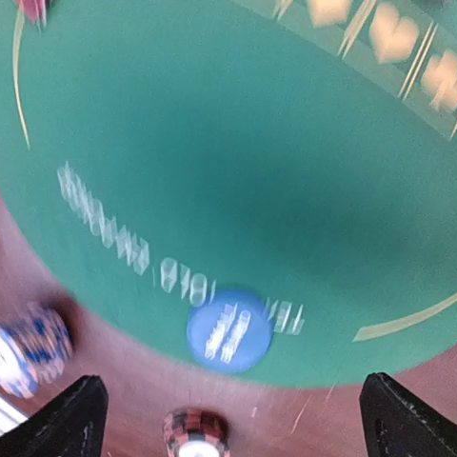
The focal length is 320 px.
Prompt: Is the blue marker disc near (229,330) beyond where the jaws end up after a 10 cm advance along their pointing direction? Write 1 for yes and 0 for no.
Response: 0

Prompt: Are you pointing at the blue marker disc near (229,330) closely enough that the miss is under 1.7 cm? Write 1 for yes and 0 for no.
Response: 0

